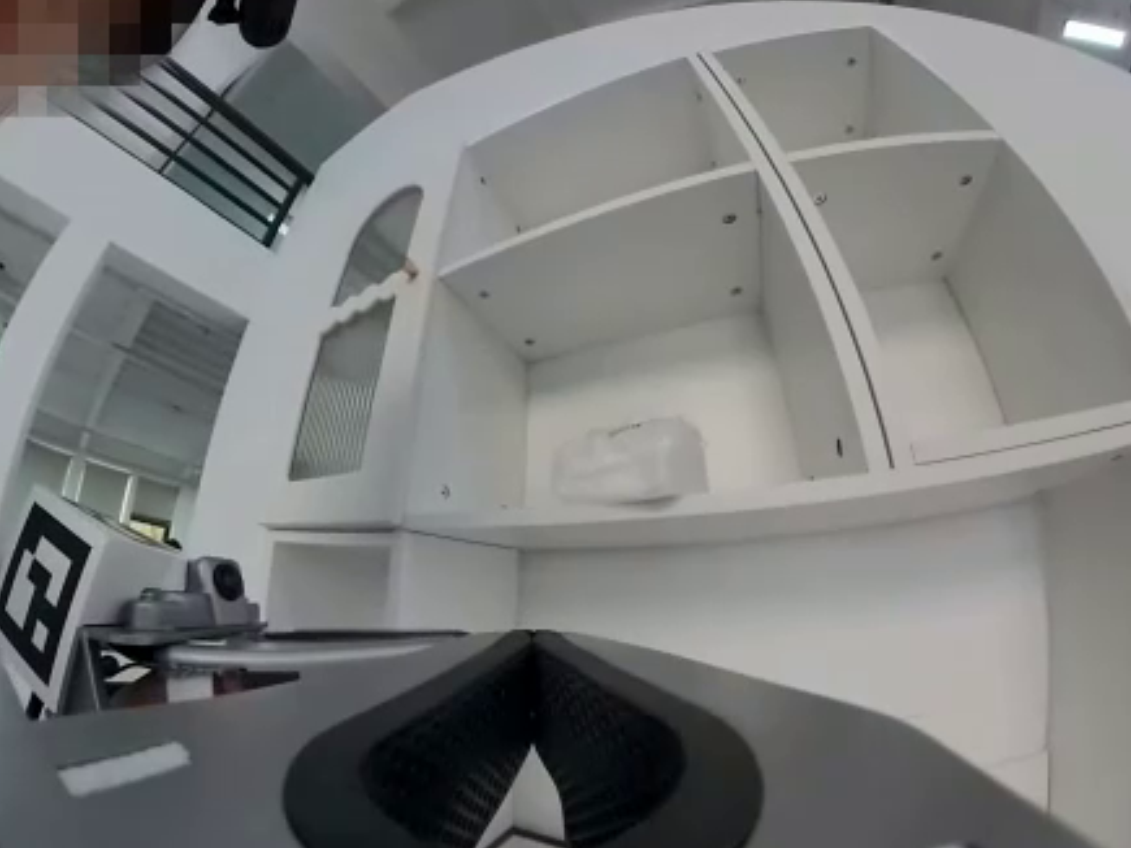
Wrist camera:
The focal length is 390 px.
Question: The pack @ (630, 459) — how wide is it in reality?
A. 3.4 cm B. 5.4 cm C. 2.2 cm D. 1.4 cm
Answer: B

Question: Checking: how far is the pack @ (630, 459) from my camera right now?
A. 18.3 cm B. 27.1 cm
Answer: B

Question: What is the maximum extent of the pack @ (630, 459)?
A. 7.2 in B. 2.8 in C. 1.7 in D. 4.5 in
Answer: D

